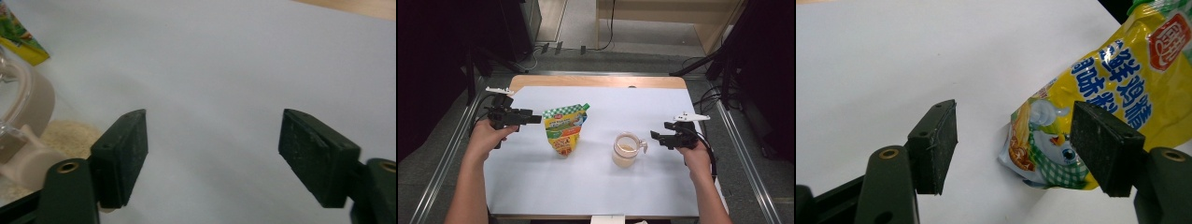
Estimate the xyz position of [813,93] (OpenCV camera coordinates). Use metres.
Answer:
(-0.171, -0.017, 0.191)

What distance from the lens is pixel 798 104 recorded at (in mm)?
182

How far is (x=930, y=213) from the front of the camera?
7.25 inches

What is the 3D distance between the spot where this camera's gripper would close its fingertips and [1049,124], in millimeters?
79

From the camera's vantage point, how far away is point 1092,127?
87mm

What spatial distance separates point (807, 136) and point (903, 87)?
94mm

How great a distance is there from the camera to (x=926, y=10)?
29.1 cm

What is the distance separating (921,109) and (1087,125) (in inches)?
7.13

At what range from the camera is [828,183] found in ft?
0.548

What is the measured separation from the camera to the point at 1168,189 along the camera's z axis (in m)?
0.054

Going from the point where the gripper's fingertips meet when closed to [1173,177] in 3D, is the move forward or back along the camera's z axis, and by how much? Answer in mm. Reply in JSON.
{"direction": "back", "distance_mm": 54}

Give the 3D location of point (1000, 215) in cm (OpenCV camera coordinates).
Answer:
(0.6, 10.7, 20.7)

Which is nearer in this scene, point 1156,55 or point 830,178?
point 1156,55

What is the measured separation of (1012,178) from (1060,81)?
4.72 inches

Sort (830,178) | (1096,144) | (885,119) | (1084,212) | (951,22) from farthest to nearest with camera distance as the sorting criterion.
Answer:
(951,22), (1084,212), (885,119), (830,178), (1096,144)

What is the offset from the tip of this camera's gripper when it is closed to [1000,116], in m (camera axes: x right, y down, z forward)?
(-0.001, 0.004, 0.150)

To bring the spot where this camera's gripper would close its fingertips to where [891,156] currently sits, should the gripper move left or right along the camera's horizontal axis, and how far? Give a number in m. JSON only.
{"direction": "left", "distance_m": 0.045}

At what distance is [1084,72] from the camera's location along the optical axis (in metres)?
0.173

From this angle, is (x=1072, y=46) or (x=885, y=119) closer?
(x=885, y=119)

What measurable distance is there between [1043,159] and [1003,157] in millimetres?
49

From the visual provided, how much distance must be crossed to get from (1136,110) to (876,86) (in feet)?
0.809

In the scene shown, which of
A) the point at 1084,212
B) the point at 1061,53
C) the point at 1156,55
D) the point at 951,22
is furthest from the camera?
the point at 1061,53

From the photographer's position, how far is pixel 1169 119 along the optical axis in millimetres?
159

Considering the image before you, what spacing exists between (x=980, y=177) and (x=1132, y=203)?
0.748ft

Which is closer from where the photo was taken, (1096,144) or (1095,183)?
(1096,144)

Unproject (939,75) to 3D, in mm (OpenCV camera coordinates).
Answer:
(-68, -45, 252)

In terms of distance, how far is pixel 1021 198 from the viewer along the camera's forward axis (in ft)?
0.737
